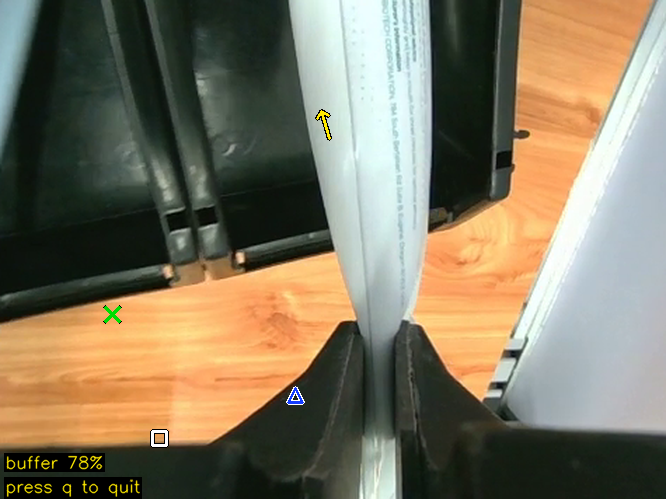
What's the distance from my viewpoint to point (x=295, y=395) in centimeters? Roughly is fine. 9cm
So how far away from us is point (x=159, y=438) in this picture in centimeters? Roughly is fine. 35cm
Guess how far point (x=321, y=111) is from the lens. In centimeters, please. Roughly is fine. 12cm
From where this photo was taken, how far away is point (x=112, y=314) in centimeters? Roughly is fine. 30cm
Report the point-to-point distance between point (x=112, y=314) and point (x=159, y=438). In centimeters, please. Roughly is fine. 9cm
